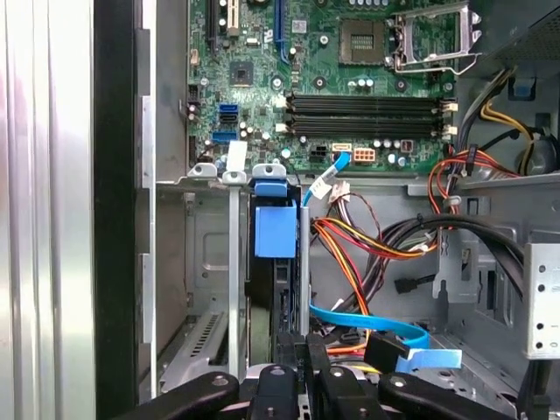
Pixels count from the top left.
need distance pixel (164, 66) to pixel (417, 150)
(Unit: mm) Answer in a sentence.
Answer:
Pixel (164, 66) and pixel (417, 150) are 231 mm apart.
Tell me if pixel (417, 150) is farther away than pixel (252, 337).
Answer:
yes
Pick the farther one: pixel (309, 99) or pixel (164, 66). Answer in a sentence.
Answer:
When pixel (309, 99) and pixel (164, 66) are compared by camera distance, the farther is pixel (309, 99).
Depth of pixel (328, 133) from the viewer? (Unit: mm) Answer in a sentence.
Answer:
Measured from the camera, pixel (328, 133) is 313 mm away.
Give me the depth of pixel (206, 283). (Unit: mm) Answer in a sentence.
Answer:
Pixel (206, 283) sits 335 mm from the camera.
